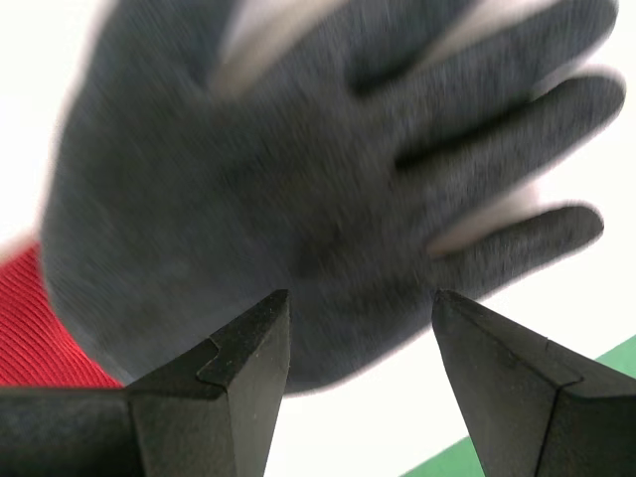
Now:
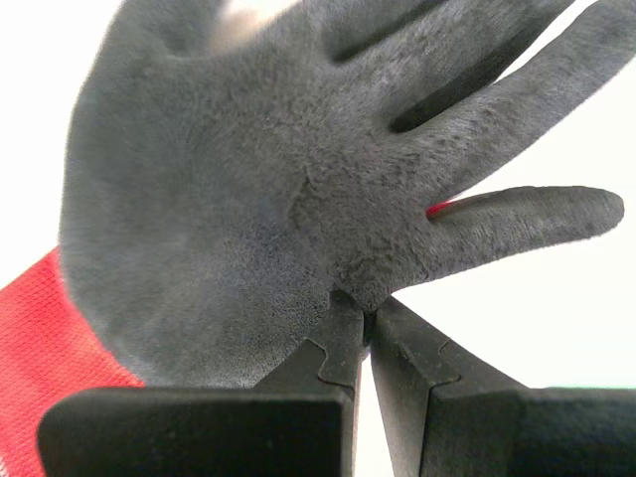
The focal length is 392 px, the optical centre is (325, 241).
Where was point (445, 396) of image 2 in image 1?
on the gripper
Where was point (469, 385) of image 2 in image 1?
on the gripper
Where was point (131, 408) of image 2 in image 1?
on the gripper
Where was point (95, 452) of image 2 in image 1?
on the gripper
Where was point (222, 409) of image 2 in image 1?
on the gripper
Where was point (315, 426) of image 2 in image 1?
on the gripper
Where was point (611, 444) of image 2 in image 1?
on the gripper
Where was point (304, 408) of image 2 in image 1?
on the gripper
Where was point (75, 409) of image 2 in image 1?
on the gripper
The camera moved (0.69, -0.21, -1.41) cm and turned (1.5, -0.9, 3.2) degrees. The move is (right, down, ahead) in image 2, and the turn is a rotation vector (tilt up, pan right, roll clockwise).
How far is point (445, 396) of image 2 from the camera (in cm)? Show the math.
In image 1: it moves with the camera, so can't triangulate
Depth by eye: about 5.4 cm
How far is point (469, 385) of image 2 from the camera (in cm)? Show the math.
In image 1: it moves with the camera, so can't triangulate
Depth by eye: about 5.7 cm
